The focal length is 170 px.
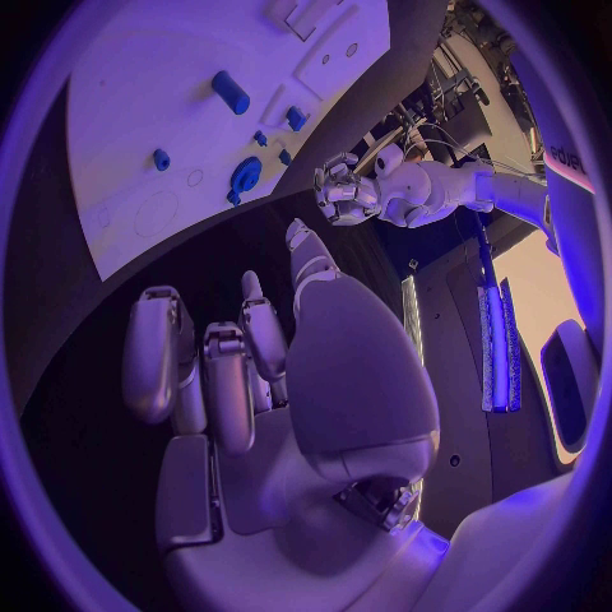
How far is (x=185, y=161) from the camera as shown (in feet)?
0.433

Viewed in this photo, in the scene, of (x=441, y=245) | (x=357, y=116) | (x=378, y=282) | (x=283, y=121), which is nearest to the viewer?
(x=283, y=121)

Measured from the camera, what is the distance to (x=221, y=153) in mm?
176

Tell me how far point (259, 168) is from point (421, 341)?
202.5 centimetres

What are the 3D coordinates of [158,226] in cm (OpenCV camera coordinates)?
(-19.1, -8.5, 17.5)

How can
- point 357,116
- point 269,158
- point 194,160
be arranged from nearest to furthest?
1. point 194,160
2. point 269,158
3. point 357,116

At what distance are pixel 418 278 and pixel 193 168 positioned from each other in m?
2.907

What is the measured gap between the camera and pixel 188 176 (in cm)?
16.1

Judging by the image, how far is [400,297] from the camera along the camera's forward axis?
2.277 meters

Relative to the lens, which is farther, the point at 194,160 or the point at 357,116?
the point at 357,116

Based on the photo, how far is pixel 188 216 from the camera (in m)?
0.218

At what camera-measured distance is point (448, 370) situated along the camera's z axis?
3.882ft

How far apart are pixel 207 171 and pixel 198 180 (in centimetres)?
1.5

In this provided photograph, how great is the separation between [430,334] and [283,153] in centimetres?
200.8

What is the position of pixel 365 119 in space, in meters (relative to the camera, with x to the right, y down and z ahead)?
(0.201, -0.469, 0.398)

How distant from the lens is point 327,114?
267mm

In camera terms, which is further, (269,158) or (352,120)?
(352,120)

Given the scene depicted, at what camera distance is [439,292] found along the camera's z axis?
1809 mm

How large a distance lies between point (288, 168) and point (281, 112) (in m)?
0.199

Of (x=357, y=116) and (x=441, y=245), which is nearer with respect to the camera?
(x=357, y=116)

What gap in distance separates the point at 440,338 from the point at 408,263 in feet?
4.355

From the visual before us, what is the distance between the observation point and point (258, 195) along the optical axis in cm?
36.4

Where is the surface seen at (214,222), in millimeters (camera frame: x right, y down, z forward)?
(-171, -132, 301)
